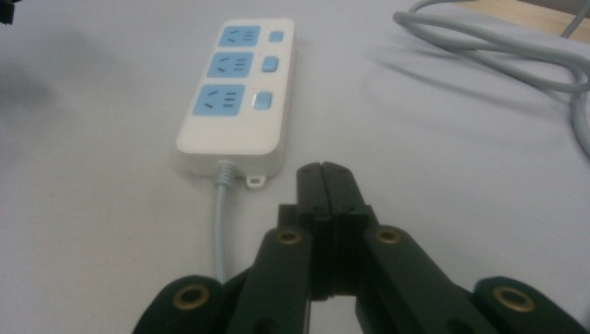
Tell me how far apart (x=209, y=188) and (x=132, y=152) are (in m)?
0.076

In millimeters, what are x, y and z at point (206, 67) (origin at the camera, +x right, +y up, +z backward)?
(-73, 83, -251)

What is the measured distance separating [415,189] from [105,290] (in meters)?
0.205

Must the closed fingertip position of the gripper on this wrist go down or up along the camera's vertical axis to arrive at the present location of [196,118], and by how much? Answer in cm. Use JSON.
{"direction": "up", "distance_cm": 4.1}

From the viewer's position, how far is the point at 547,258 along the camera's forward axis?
6.91 inches

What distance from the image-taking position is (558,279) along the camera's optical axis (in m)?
0.169

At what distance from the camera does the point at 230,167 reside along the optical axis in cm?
20.0

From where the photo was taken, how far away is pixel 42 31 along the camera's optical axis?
0.351 metres

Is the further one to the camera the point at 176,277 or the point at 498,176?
the point at 498,176

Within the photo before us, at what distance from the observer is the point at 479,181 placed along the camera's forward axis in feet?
0.681

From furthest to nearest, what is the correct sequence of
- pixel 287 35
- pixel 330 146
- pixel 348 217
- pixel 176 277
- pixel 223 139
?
pixel 287 35 > pixel 330 146 > pixel 223 139 > pixel 176 277 > pixel 348 217

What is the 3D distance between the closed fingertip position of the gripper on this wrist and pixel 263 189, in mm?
105

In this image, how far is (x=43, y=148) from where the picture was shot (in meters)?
0.245

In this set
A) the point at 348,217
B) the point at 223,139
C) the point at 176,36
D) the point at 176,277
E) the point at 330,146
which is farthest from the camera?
the point at 176,36

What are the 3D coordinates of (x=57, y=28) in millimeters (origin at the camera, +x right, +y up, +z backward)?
(-279, 163, -353)

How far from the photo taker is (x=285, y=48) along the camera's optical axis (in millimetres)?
261

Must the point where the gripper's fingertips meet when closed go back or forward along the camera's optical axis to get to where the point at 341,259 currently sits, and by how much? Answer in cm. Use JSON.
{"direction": "back", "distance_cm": 3.1}

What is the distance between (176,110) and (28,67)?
18.6cm

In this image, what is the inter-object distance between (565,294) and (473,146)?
4.14 inches

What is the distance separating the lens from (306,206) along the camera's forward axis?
8.5cm

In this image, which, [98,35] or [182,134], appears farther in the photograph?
[98,35]

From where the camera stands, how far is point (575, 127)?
228mm

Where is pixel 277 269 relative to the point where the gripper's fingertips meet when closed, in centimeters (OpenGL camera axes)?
(-1.2, -1.4, 5.1)

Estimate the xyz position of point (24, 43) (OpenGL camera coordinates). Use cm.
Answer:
(-30.2, 13.8, -33.6)

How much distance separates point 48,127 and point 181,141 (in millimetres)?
149

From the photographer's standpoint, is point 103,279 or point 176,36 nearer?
point 103,279
